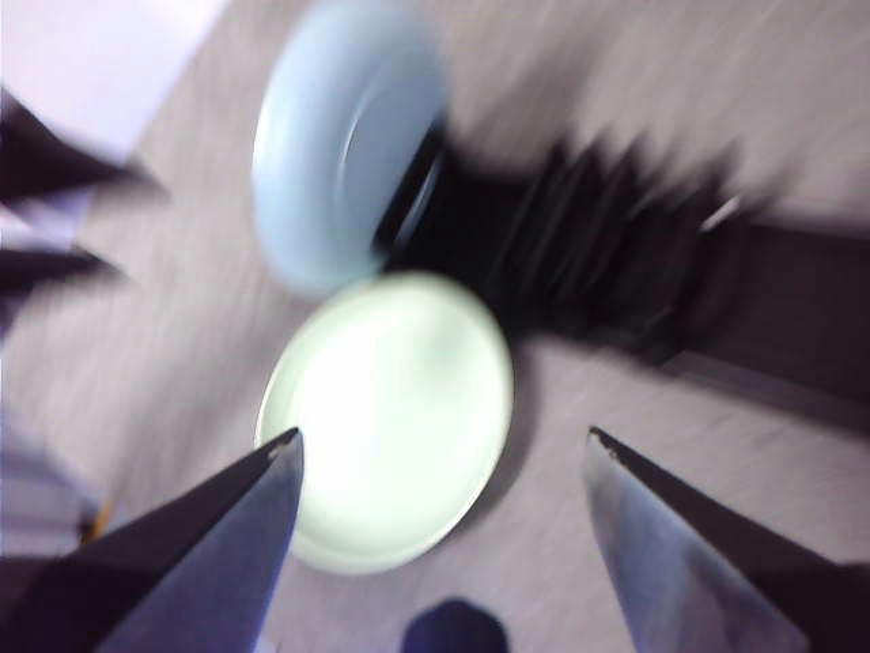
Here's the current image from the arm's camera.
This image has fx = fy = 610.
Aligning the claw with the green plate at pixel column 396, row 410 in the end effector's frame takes 1.4 in to the left and 5.6 in down.
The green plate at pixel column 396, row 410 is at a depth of 17.1 in.
